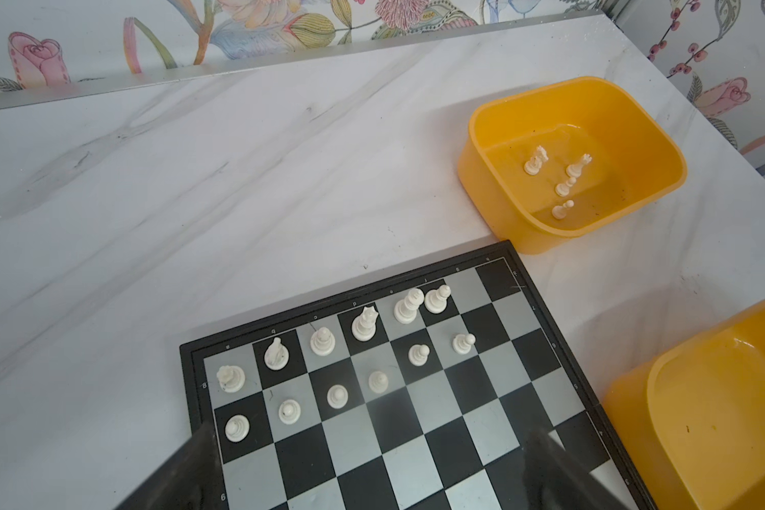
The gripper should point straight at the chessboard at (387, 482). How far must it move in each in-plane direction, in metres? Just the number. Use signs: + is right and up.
(0.014, -0.163)

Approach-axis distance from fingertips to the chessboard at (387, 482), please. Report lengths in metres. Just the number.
0.092

